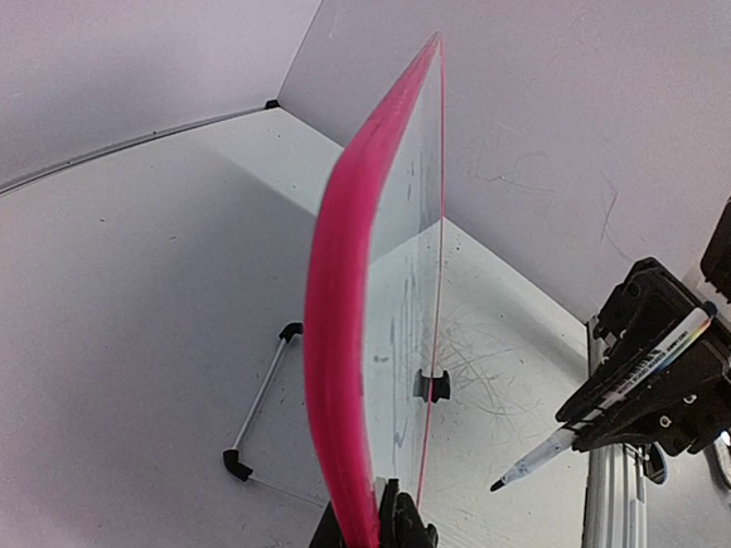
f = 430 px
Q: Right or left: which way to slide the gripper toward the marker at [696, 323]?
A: Right.
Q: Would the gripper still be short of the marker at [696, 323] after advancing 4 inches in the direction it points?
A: No.
